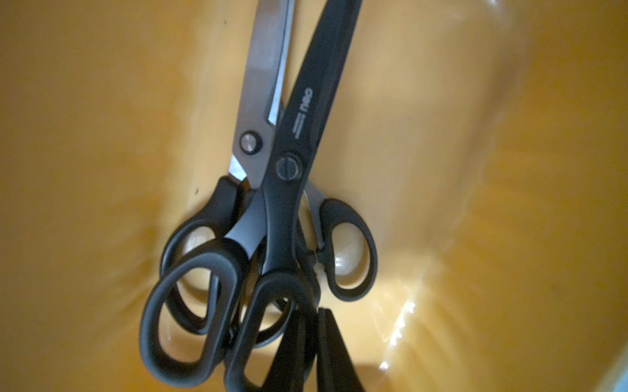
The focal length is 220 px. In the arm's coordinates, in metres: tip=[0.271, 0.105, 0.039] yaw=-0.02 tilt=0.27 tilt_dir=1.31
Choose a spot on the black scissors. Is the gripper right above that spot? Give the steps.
Black scissors: pixel (284, 155)
Where the gripper would land: (310, 303)
Gap right in the picture ≈ -0.010 m
Gap up in the picture ≈ 0.066 m
Picture right, in the arm's axes = (cos(yaw), sin(yaw)) = (cos(-0.02), sin(-0.02)) = (1.000, -0.020)
Picture up, in the arm's axes = (-sin(yaw), cos(yaw)) = (0.020, 1.000)
Move = gap right × picture right + gap up × picture up = -0.010 × (1.000, -0.020) + 0.066 × (0.020, 1.000) = (-0.009, 0.066) m
Target = tip + move = (0.271, 0.105) + (-0.009, 0.066) = (0.262, 0.171) m
Distance to move = √((-0.009)² + 0.066²) = 0.067 m
Lined up (within 0.02 m)? 0.067 ≥ 0.02, so no
